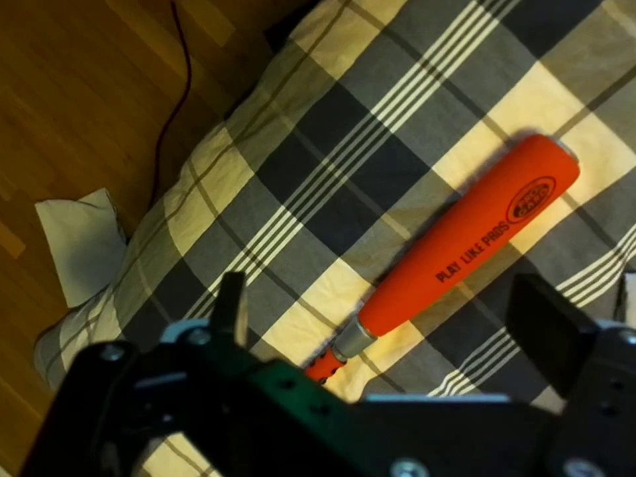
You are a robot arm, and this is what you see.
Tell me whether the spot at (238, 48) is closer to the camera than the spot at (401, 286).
No

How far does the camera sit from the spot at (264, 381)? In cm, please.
9.2

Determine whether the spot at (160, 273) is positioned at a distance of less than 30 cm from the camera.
No

